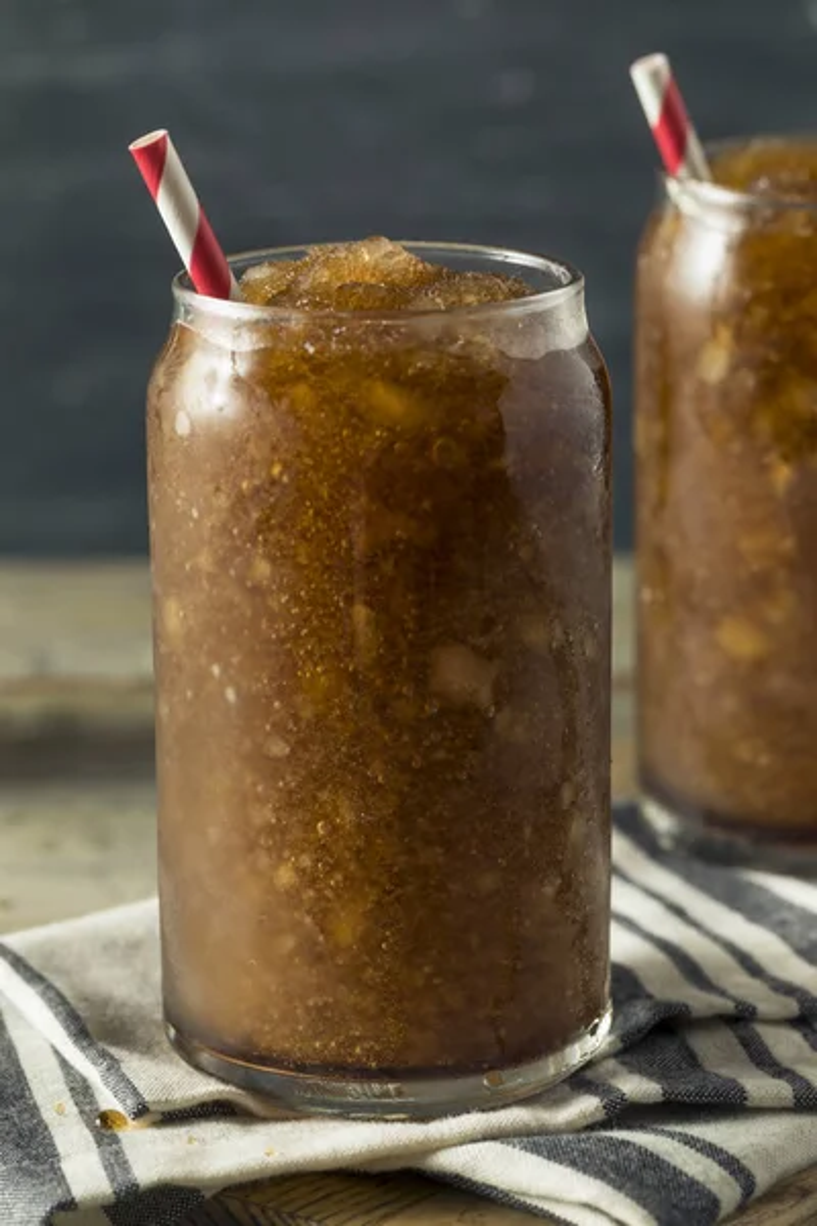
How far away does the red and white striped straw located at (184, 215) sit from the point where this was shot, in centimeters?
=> about 57.8 cm
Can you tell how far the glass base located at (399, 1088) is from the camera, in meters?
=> about 0.586 m
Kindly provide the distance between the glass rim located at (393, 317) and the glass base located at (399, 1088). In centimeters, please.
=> about 12.7 cm
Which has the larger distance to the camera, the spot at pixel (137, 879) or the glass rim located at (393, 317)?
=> the spot at pixel (137, 879)
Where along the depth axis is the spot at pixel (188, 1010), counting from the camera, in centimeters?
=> about 60.7 cm
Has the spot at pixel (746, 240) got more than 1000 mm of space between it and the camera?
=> nope
